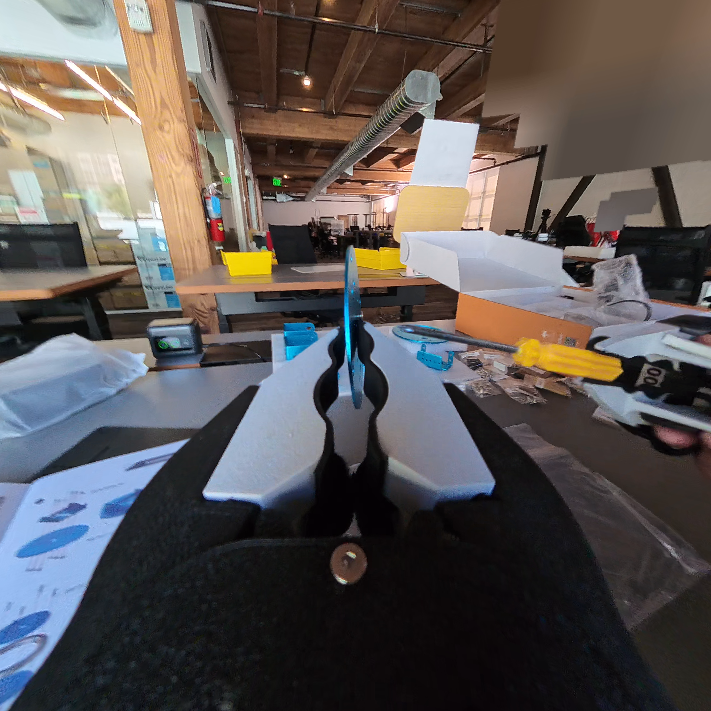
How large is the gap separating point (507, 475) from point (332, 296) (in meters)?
1.35

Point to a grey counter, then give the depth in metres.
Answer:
[192,392], 0.414 metres

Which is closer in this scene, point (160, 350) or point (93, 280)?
point (160, 350)

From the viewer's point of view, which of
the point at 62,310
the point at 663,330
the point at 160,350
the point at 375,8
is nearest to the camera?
the point at 663,330

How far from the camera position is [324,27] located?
12.997 ft

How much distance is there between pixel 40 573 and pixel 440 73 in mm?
6222

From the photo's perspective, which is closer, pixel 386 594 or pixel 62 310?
pixel 386 594

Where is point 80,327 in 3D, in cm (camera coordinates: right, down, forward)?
(-131.1, -13.1, 142.0)

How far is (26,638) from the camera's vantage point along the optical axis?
0.16m

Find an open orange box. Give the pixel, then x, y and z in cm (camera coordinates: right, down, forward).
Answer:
(519, 323), at (29.0, -5.7, 52.7)

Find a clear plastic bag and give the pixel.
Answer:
[623, 531]

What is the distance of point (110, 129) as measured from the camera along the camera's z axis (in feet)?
10.15

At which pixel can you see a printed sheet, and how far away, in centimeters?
(57, 538), 21.4 centimeters

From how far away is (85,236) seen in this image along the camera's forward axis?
10.880 ft

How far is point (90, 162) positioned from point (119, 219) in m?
0.55

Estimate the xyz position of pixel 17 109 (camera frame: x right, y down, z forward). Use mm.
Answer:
(-3275, -2388, 2894)

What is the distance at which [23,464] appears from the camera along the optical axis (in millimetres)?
286

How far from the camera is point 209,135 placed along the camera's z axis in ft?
12.44

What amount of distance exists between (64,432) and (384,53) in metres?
6.28

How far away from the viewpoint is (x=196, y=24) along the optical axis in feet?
9.80

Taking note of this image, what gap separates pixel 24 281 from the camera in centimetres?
121.8
